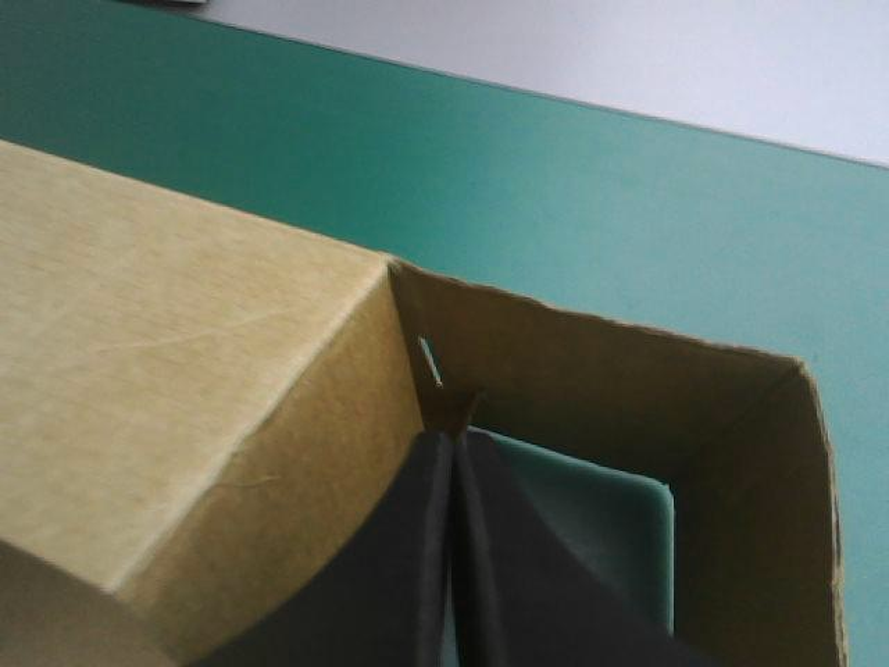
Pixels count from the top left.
How far back from the lens is the box at <224, 374>?
A. 31.9 cm B. 15.3 cm

B

wrist camera vertical offset from the tool axis to the box at <224, 374>
Give it in cm.

0.4 cm up

Is the target, the box at <224, 374>, left or right of where the fingers are?
A. right B. left

B

